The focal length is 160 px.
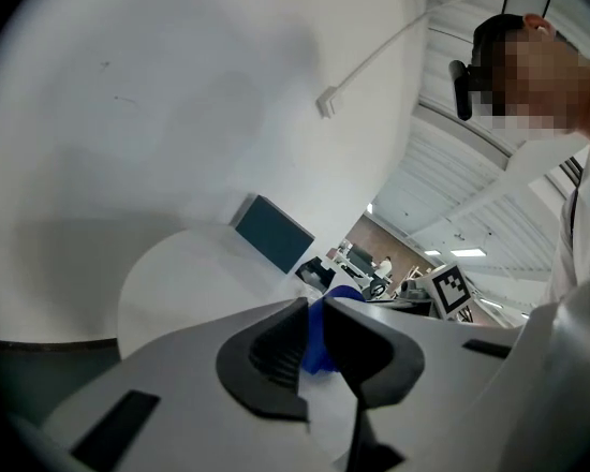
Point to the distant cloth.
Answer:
[316, 342]

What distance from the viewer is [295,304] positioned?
0.334 feet

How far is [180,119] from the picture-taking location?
0.251 m

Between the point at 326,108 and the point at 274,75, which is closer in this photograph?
the point at 274,75

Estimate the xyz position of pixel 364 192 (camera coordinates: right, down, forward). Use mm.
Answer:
(696, -435, 1495)

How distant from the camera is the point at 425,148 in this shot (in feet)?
4.825

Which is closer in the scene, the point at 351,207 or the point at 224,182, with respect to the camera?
the point at 224,182

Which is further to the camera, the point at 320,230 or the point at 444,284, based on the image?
the point at 320,230

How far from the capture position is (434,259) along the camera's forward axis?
3532mm

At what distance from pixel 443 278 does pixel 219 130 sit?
526mm

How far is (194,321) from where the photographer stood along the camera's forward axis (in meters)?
0.211

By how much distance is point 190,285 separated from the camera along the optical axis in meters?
0.254

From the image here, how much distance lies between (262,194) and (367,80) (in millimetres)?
692

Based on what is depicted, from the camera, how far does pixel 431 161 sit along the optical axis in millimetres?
1563

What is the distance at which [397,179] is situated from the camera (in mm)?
2566

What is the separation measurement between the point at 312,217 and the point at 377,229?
3987 mm

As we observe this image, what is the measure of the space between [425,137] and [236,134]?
212.4cm

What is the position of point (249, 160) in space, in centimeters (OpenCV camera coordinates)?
(-13.8, -22.1, 44.1)
